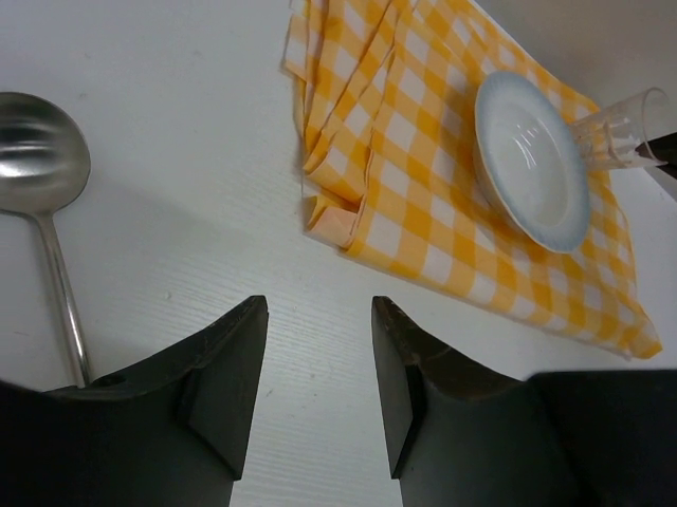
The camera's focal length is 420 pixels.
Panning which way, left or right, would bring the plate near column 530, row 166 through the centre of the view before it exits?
right

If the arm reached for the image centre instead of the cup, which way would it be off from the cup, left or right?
left

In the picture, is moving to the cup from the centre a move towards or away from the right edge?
towards

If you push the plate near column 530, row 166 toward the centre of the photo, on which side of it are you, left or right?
right

